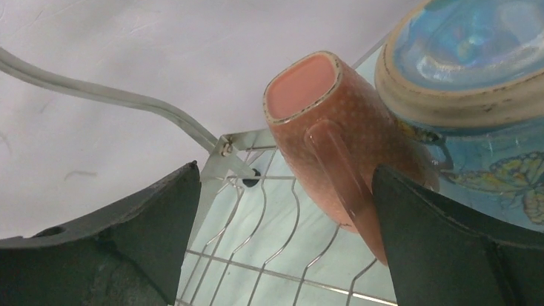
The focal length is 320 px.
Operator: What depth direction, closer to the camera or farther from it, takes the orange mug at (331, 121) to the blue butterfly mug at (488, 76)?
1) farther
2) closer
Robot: 2) closer
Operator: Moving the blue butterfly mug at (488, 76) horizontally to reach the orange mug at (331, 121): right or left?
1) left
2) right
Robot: 1) left
